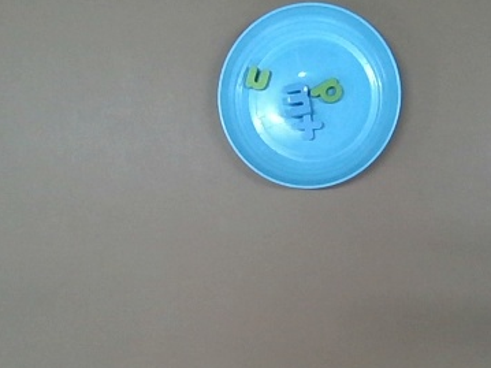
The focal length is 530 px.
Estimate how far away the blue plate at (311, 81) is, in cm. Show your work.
Physical size: about 19.9 cm
Opposite edges: (244, 160), (374, 30)
Size in pixels = sqrt((374 - 244)^2 + (160 - 30)^2) = 184 px
Depth = focal length * physical size / size in pixels = 530 * 19.9 / 184 = 57.3 cm
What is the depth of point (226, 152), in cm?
61.8
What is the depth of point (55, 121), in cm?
62.7
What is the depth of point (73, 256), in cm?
64.5
